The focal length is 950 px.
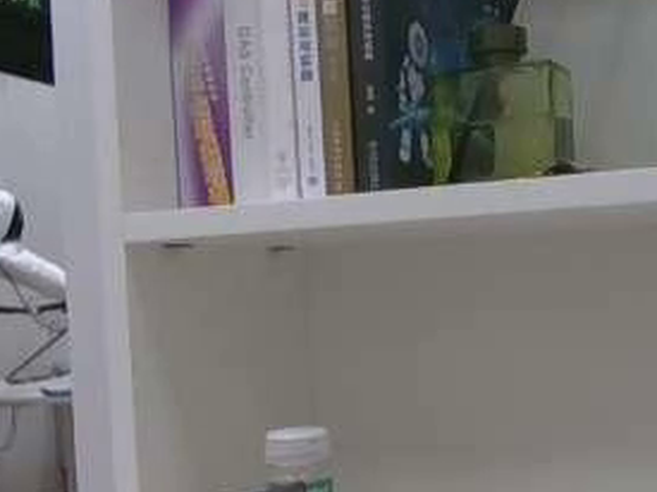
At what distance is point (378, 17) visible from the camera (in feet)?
1.949

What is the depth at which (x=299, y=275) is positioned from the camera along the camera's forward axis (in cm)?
80.7

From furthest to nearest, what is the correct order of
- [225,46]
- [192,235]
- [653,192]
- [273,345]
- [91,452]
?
[91,452], [273,345], [225,46], [192,235], [653,192]

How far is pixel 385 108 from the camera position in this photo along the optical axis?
1.946ft

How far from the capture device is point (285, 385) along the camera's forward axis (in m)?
0.774

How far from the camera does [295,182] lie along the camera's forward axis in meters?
0.618

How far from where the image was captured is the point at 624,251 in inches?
27.64

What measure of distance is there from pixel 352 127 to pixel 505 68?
0.111m

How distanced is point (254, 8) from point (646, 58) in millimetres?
294

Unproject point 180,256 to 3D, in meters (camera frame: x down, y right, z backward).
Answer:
(0.008, -0.098, -0.661)

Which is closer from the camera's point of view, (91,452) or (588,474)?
(588,474)

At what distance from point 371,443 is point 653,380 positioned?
0.241 metres

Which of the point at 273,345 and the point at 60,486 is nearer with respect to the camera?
the point at 273,345

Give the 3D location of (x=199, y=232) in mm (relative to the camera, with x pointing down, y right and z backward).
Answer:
(-7, -76, -587)

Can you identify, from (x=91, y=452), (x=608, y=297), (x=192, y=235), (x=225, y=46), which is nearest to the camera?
(x=192, y=235)

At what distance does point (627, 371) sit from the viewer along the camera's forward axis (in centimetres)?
70.0

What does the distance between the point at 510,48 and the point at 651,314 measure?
0.760 ft

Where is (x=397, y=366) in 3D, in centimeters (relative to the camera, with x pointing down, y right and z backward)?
(10.0, 5.7, -78.3)

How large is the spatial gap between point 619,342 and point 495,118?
21.2cm

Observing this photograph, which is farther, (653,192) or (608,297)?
(608,297)

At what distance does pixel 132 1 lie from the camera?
638mm

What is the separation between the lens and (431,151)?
2.100 feet

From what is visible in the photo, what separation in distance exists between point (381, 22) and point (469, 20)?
0.125 m
